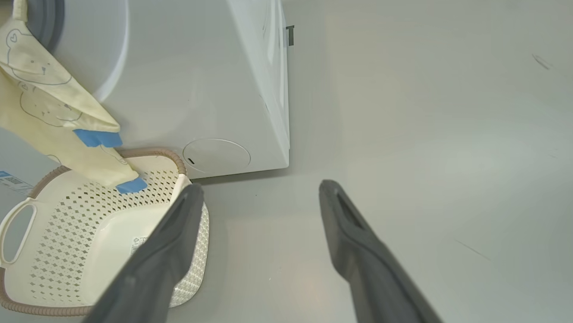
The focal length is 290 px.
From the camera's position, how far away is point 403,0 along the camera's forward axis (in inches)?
27.88

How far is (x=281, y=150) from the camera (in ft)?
1.497

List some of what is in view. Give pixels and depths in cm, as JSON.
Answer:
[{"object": "basket", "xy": [18, 302], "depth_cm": 35.2}, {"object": "washing machine", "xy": [215, 59], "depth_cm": 30.4}, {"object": "blue label", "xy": [3, 178], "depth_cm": 51.0}]

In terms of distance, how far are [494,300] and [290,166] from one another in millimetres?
332

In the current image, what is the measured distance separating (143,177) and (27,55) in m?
0.244

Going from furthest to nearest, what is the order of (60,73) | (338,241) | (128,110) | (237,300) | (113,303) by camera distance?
(237,300), (128,110), (60,73), (338,241), (113,303)

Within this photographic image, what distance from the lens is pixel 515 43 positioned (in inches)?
22.78

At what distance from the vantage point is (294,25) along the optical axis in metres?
0.741

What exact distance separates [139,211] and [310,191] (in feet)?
1.084

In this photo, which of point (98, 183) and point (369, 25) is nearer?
point (98, 183)

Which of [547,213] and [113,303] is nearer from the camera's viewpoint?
[113,303]

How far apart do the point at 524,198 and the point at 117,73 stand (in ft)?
1.843

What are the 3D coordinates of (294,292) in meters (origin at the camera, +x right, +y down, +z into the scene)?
(0.012, 0.184, 0.422)

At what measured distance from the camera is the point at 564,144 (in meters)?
0.459

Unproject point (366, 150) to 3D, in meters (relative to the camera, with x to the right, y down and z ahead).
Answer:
(0.138, -0.020, 0.519)

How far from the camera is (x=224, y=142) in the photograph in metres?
0.433

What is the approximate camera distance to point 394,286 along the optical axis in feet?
0.226

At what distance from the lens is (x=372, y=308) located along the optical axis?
2.66 inches
